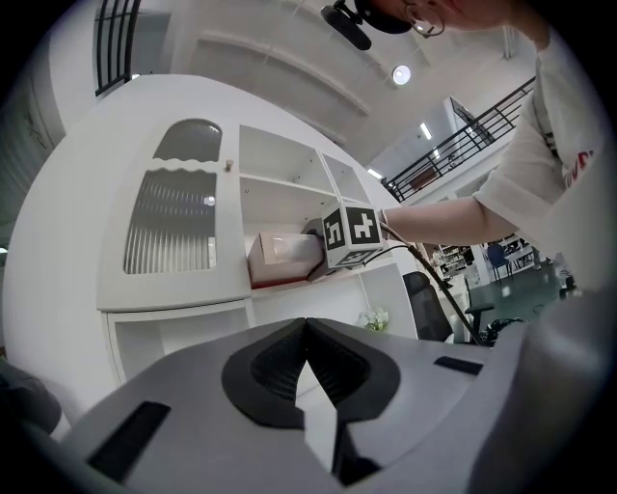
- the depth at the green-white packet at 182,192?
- No green-white packet in this image.
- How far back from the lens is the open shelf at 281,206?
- 52.6 cm.
